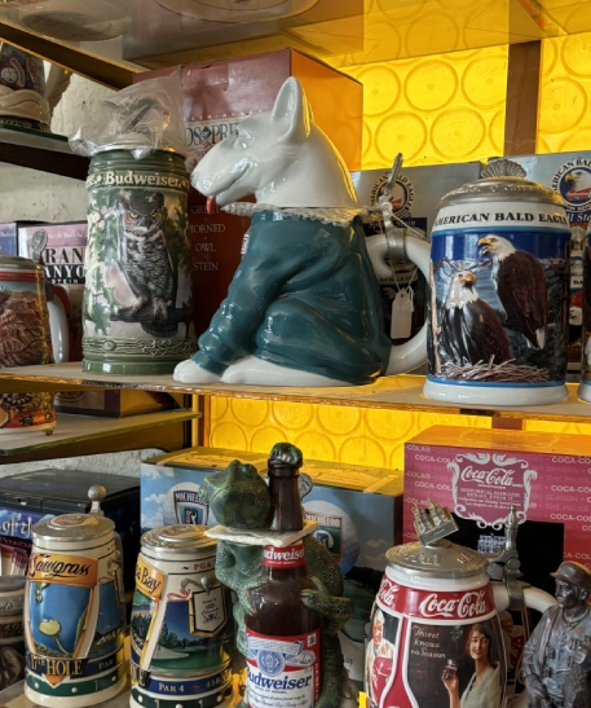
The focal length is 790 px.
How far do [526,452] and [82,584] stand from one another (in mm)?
519

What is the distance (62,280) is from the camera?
112cm

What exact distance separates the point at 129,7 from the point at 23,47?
7.1 inches

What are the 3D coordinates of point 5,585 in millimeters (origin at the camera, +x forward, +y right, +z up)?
(1029, -382, -305)

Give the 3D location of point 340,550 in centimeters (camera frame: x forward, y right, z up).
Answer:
(86, 5, -22)

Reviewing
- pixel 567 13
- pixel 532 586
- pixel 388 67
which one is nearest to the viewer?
pixel 532 586

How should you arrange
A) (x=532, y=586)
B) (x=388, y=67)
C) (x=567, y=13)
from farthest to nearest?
(x=388, y=67) > (x=567, y=13) > (x=532, y=586)

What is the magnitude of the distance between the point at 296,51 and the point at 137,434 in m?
0.54

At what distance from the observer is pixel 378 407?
658 mm

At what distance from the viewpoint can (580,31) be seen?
90cm

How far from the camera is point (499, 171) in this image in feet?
2.26

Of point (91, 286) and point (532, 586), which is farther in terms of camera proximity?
point (91, 286)

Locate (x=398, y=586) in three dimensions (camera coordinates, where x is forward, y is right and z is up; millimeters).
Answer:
(679, 89, -201)

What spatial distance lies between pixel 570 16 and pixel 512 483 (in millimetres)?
497

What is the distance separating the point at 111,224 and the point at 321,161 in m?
0.25

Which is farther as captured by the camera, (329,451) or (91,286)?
(329,451)

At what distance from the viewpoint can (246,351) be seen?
2.49ft

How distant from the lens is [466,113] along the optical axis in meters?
0.96

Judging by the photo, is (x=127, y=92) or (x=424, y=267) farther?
(x=127, y=92)

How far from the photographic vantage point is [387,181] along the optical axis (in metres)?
0.82

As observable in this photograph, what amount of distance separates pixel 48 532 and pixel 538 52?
0.79 m

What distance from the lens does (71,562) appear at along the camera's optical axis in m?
0.90

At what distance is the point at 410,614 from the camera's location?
67 centimetres
